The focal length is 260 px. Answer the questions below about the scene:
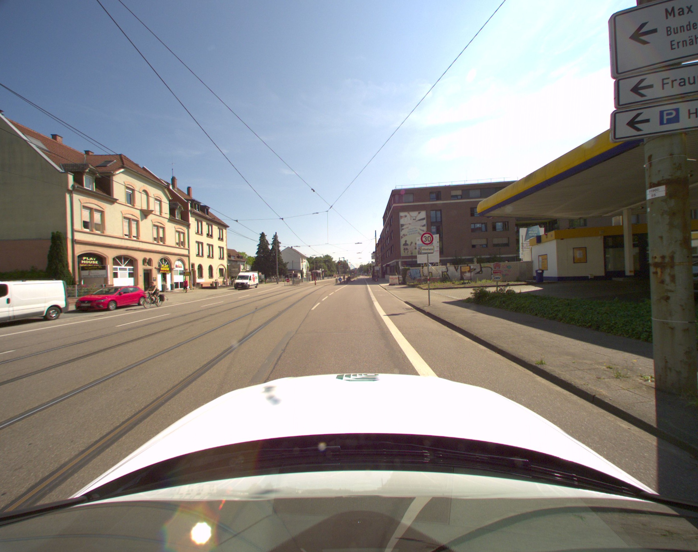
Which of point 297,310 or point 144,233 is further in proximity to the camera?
point 144,233

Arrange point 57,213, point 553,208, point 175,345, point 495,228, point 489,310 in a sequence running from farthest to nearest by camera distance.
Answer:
point 495,228 → point 57,213 → point 553,208 → point 489,310 → point 175,345

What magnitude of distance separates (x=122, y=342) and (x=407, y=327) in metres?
7.66

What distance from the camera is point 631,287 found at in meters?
13.5

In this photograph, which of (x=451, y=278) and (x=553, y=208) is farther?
(x=451, y=278)

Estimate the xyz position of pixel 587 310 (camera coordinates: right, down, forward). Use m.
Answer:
(6.10, 0.93, 6.81)

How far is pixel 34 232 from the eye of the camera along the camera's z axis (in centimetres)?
2083

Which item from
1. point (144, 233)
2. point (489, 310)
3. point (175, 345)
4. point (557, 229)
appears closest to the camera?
point (175, 345)

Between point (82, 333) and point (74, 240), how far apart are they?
63.6ft

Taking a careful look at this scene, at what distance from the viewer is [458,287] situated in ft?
67.9

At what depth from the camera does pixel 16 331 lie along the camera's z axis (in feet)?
32.9

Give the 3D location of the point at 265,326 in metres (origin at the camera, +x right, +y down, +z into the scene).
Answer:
(-2.79, 1.62, 8.21)

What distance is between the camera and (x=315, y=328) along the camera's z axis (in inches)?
299

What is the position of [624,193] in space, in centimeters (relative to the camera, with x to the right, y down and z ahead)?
(1342, -398, 1298)

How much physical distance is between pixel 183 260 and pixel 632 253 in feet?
148

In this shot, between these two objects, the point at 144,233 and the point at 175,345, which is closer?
the point at 175,345

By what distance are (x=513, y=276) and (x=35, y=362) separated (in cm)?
2759

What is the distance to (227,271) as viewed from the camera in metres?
48.9

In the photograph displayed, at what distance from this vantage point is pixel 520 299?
9451 millimetres

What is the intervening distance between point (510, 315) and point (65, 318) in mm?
20574

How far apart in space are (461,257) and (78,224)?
5048 centimetres

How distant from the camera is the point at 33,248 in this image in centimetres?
2083

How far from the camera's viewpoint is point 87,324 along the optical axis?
10.6 meters
